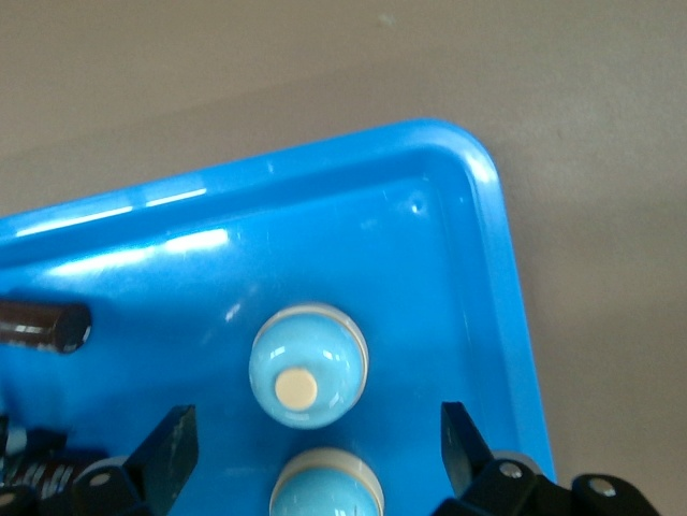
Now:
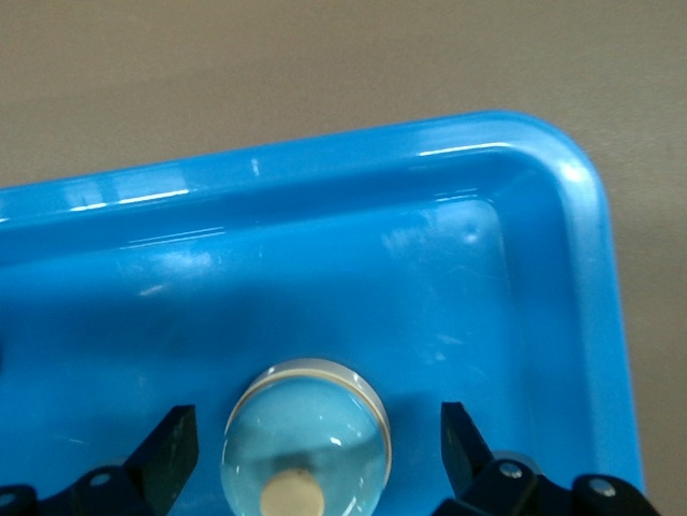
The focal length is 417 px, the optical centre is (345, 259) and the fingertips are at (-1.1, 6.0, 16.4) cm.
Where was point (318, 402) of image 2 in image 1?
[314, 328]
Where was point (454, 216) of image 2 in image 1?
[405, 195]
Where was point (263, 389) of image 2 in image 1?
[276, 323]
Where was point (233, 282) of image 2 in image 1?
[249, 252]
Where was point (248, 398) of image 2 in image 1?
[266, 329]
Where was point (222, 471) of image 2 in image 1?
[250, 376]
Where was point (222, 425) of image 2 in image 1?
[249, 353]
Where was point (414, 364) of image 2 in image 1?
[383, 310]
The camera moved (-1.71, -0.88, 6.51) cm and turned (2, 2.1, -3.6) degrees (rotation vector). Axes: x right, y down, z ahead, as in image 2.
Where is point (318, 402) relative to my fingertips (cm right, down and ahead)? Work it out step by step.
Match in image 1: (314, 328)
Lens distortion: small
Without the rotation = (314, 328) rotated by (-2, -2.1, 3.6) degrees = (294, 341)
Shift in y = 341 - 402 = -61 px
Pixels from centre = 341 - 259 = 82 px
Depth = (focal length × move down - pixels from centre × move ahead) / shift = (417 × (-0.88) - 82 × 6.51) / (-61) = (-366.96 - 533.82) / (-61) = -900.78 / (-61) = 14.8 cm
Right of the camera = (x - centre x) × depth / focal length = (318 - 345) × 14.8 / 417 = -1.0 cm
Down from the camera = (y - centre y) × depth / focal length = (402 - 259) × 14.8 / 417 = 5.1 cm
Offset = (right, down, depth) - fingertips = (-1.0, 5.1, 14.8) - (-1.1, 6.0, 16.4) = (0.1, -0.9, -1.6) cm
If I closed now, would that point be between the fingertips? maybe
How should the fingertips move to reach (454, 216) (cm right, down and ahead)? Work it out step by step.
Match in image 1: (405, 195)
Lens distortion: small
Without the rotation = (405, 195) rotated by (-2, -2.1, 3.6) degrees = (393, 213)
Shift in x = 393 - 454 = -61 px
Pixels from centre = 393 - 345 = 48 px
Depth = (focal length × move right - pixels from centre × move ahead) / shift = (417 × (-1.71) - 48 × 6.51) / (-61) = (-713.07 - 312.48) / (-61) = -1025.55 / (-61) = 16.8 cm
Right of the camera = (x - centre x) × depth / focal length = (454 - 345) × 16.8 / 417 = 4.4 cm
Down from the camera = (y - centre y) × depth / focal length = (216 - 259) × 16.8 / 417 = -1.7 cm
Offset = (right, down, depth) - fingertips = (4.4, -1.7, 16.8) - (-1.1, 6.0, 16.4) = (5.5, -7.7, 0.4) cm
If I closed now, would that point be between the fingertips? no
